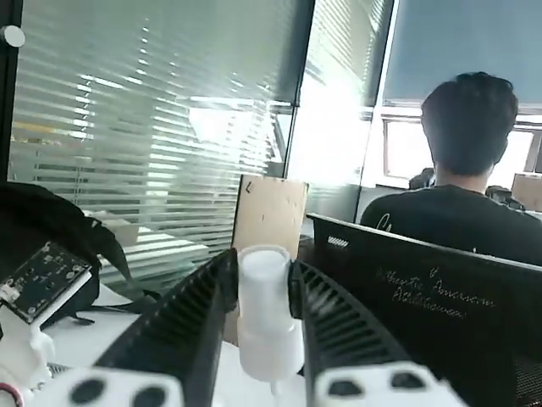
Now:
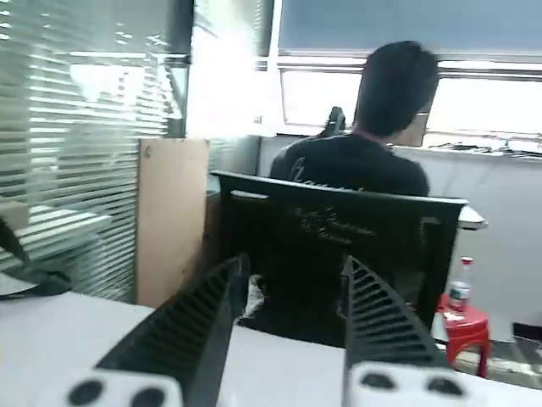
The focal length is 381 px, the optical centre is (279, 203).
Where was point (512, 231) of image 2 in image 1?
out of view
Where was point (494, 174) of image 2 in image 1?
out of view
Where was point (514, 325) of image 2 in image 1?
out of view
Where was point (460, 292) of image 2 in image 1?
out of view
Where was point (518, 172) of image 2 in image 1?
out of view
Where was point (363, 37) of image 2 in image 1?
hidden
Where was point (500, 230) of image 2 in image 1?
out of view
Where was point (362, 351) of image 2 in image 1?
on the gripper
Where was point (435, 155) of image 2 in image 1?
out of view
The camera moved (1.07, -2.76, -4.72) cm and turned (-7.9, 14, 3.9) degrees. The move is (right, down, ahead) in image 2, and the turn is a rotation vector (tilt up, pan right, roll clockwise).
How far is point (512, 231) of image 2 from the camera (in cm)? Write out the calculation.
In image 1: out of view, so can't triangulate
Depth ≈ 212.2 cm
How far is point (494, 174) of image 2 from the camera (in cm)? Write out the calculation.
In image 1: out of view, so can't triangulate
Depth ≈ 210.4 cm
